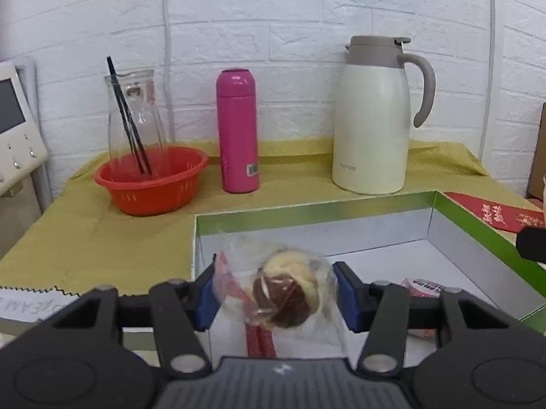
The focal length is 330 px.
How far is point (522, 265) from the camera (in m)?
0.235
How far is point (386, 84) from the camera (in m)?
0.474
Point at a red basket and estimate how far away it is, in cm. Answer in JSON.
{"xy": [153, 185], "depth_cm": 41.0}
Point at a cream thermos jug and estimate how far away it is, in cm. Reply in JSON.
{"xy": [377, 116], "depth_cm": 49.0}
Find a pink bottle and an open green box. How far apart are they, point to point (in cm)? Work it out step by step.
Pink bottle: at (238, 132), depth ≈ 50.3 cm
Open green box: at (491, 235), depth ≈ 27.8 cm
Difference in the image plane ≈ 30.9 cm
Depth difference = 50.3 − 27.8 = 22.5 cm
Straight-line distance = √(difference in the image plane² + depth difference²) = √(30.9² + 22.5²) = 38.2 cm
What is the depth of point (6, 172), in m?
0.393
